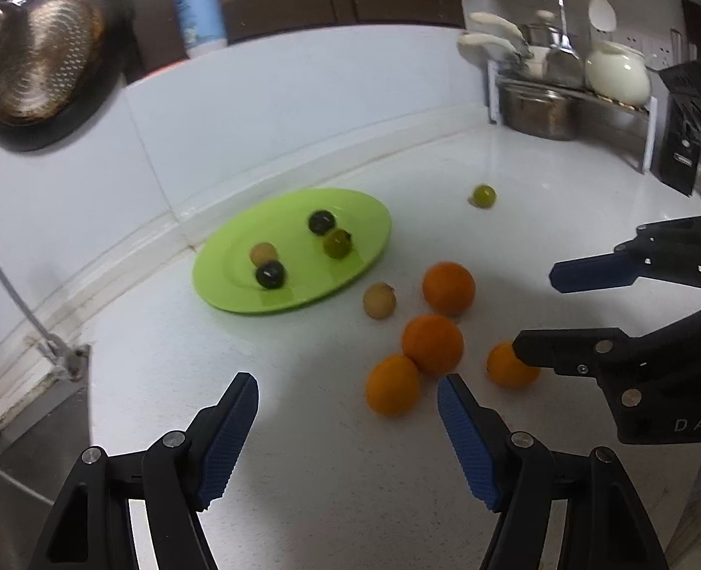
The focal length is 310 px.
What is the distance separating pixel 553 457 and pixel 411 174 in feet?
1.442

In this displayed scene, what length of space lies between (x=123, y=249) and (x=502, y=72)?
0.828 meters

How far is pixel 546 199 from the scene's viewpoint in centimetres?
34.1

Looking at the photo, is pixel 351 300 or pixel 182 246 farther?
pixel 182 246

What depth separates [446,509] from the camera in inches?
5.00

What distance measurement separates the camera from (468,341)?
0.208 m

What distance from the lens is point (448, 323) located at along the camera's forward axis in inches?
7.26

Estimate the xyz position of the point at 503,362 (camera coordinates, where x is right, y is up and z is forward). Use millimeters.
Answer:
(91, -45, 165)

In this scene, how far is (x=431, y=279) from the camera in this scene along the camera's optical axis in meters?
0.217

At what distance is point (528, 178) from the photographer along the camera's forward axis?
392 mm

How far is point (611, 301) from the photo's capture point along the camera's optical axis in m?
0.203

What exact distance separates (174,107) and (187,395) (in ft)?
1.108

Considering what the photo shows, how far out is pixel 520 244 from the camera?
11.00 inches

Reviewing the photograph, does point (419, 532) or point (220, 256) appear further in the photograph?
point (220, 256)

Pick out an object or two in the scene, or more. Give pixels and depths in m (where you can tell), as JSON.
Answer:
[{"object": "green plate", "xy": [230, 277], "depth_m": 0.301}, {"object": "steel pot", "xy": [538, 110], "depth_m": 0.501}, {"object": "tan fruit", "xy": [379, 299], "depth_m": 0.226}, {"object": "pan", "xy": [42, 55]}, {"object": "lone green fruit", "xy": [484, 196], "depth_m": 0.328}]

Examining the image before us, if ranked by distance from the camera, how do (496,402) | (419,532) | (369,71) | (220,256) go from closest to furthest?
(419,532) < (496,402) < (220,256) < (369,71)

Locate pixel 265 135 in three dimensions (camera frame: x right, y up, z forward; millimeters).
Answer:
(-120, 214, 395)

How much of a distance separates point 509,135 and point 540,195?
1.057 ft
